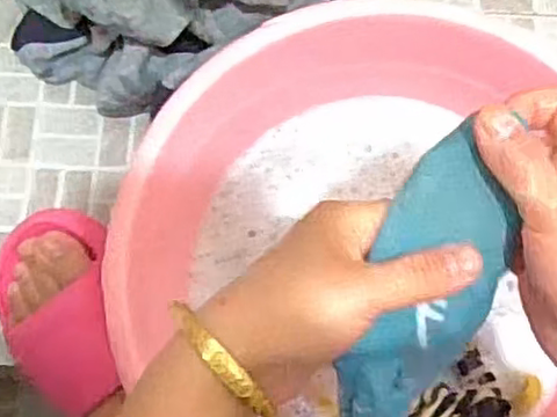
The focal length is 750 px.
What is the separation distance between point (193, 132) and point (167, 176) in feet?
0.109

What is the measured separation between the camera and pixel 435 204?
0.328 m

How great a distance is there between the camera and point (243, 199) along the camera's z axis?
0.558m

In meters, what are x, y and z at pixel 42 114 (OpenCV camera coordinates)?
(-0.184, -0.074, 0.593)

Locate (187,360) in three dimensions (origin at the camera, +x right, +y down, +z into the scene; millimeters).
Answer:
(-35, 59, 296)

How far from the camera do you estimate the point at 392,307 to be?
305mm

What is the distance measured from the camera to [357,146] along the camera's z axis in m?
0.554

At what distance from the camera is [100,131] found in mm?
592

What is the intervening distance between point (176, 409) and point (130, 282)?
171 mm

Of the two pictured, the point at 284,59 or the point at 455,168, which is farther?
the point at 284,59

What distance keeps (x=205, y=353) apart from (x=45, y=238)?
0.234 m

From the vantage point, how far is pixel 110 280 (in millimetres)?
446

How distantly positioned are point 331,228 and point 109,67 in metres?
0.284

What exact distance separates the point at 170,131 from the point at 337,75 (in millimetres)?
154

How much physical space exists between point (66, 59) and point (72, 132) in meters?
0.056

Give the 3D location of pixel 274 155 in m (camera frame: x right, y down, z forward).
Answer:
(-0.003, -0.040, 0.563)

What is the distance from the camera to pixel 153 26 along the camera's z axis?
0.494 metres

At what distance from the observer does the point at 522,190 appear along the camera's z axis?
29.6cm

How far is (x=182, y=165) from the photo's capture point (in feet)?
1.616

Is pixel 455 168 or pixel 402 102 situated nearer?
pixel 455 168

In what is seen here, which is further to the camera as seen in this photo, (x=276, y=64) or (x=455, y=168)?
(x=276, y=64)
